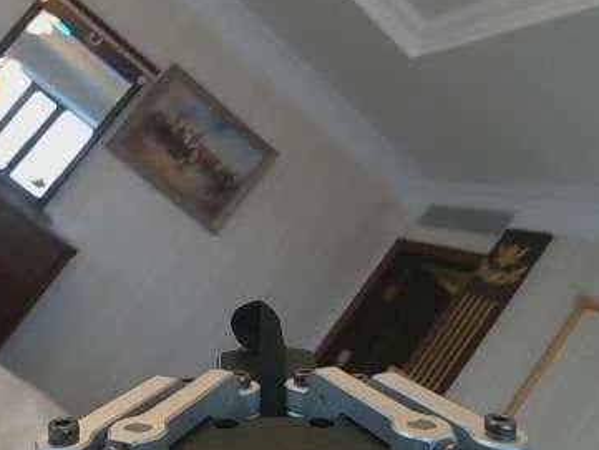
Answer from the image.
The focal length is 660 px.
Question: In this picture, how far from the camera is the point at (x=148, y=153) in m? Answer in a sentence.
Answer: The image puts the point at (x=148, y=153) at a depth of 3.48 m.

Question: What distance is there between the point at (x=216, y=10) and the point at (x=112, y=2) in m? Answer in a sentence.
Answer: The Euclidean distance from the point at (x=216, y=10) to the point at (x=112, y=2) measures 0.57 m.

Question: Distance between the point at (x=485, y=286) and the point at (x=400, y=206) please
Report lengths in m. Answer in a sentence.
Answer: The Euclidean distance from the point at (x=485, y=286) to the point at (x=400, y=206) measures 1.06 m.

